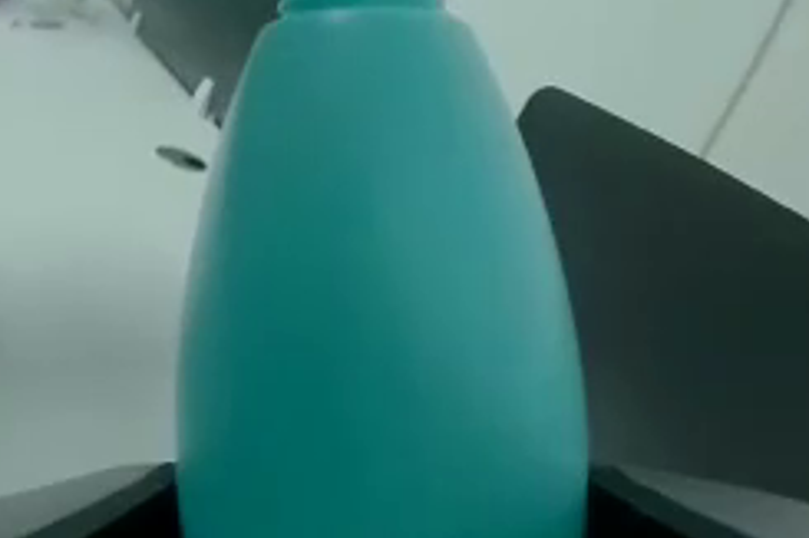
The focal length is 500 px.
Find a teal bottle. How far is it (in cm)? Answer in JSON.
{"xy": [378, 368], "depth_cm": 7.2}
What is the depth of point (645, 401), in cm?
28.1
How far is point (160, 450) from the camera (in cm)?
21.8
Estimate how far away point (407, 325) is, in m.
0.073
